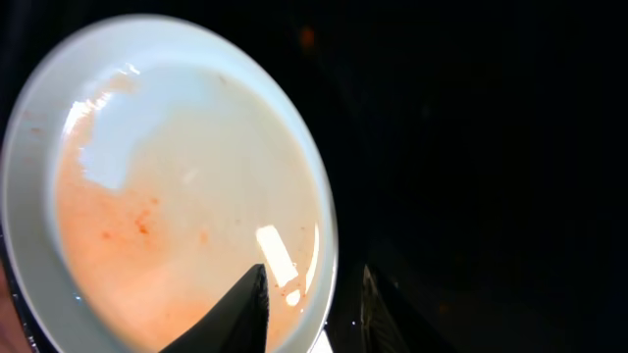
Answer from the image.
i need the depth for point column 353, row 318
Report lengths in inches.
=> The depth is 5.4 in.
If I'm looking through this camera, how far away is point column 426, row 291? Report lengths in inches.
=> Looks like 5.0 in.
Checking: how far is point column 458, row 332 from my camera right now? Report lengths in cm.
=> Close to 12.6 cm.
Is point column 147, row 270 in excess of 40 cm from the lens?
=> nope
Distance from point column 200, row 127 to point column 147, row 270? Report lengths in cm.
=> That's roughly 8.2 cm.
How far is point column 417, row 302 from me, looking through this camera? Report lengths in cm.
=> Looks like 12.9 cm.
